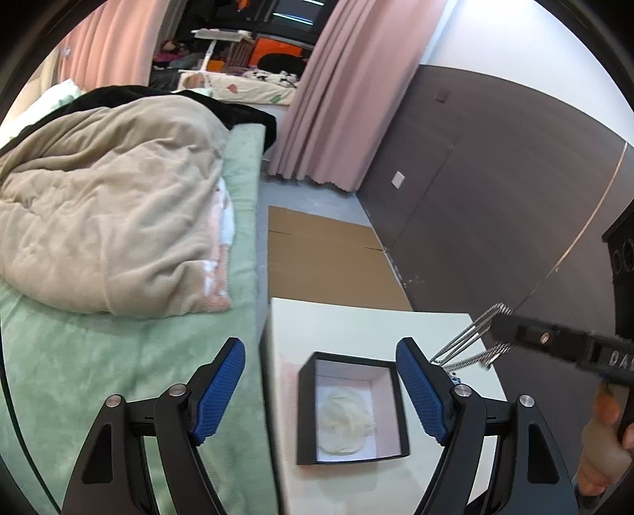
Range to the pale cloth pouch at pixel (x=345, y=422) (m)?
Maybe 0.247 m.

How far into the scene is the spot at (x=120, y=283), counting from the camera (m)?
About 0.201 m from the camera.

Quick one: depth of the box at pixel (x=307, y=412) (m)?
It's about 0.211 m away.

Give me the depth of the spot at (x=446, y=189). [m]
Its depth is about 0.996 m.

Which has the larger distance to the camera, the spot at (x=479, y=204) or the spot at (x=229, y=231)?
That's the spot at (x=479, y=204).

What's the depth of the spot at (x=188, y=300) in this frame (m)?
0.277 m, roughly.

